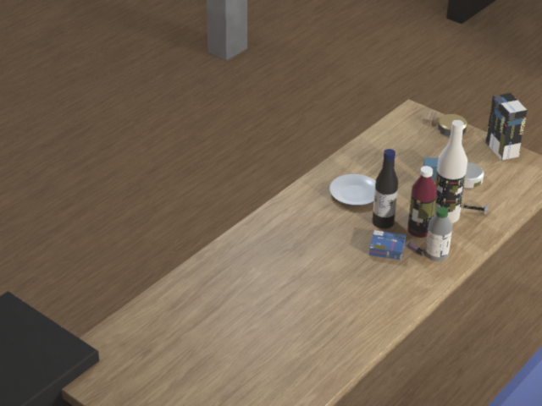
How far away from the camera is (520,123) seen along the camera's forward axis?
3.23 metres

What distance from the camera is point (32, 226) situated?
4387 millimetres

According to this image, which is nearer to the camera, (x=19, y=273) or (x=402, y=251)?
(x=402, y=251)

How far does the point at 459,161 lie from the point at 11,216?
83.79 inches

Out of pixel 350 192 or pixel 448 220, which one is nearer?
pixel 448 220

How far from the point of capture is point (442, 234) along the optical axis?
287.9 cm

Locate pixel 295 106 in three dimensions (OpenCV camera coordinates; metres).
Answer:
(0.112, -0.436, 5.091)

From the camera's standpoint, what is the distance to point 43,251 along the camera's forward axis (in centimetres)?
426.8

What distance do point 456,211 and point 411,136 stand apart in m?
0.42

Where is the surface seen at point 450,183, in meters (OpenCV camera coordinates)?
(0.474, -0.050, 2.976)

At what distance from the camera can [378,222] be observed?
3.03 meters

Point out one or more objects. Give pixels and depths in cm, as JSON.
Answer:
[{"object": "plate", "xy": [353, 189], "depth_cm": 317.0}]

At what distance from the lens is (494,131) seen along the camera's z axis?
3.30 meters

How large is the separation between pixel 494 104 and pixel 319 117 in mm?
1801

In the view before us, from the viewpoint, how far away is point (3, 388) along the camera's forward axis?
2514mm

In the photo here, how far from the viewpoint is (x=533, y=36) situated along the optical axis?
5.62 meters

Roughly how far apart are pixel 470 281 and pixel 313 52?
1743mm

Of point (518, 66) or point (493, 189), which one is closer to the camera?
point (493, 189)
